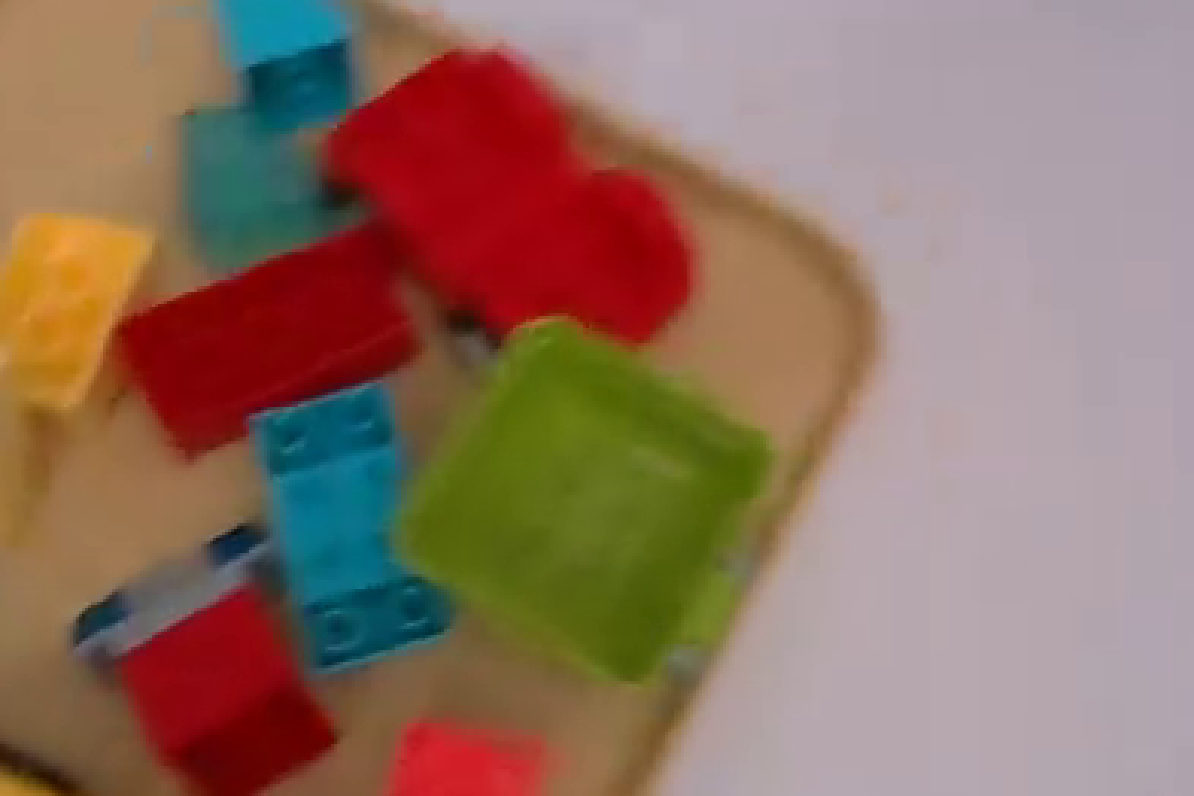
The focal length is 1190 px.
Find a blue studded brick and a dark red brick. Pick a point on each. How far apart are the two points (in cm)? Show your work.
Blue studded brick: at (341, 524), depth: about 27.7 cm
Dark red brick: at (262, 335), depth: about 28.7 cm
Offset in the image plane: about 5.0 cm
Depth offset = 28.7 - 27.7 = 1.0 cm
Straight-line distance = sqrt(offset in the image plane^2 + depth offset^2) = sqrt(5.0^2 + 1.0^2) = 5.1 cm
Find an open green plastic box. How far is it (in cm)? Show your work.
Pixel: (584, 502)
Edges: (524, 639), (657, 373)
Size in the image = sqrt((657 - 524)^2 + (639 - 373)^2) = 297 px
True size: about 6.5 cm
Depth = focal length * true size / size in the image = 1190 * 6.5 / 297 = 26.0 cm
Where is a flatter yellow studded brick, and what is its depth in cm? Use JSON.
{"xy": [62, 302], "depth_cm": 29.2}
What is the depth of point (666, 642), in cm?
24.6
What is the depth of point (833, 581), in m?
0.304
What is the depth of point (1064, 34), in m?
0.367
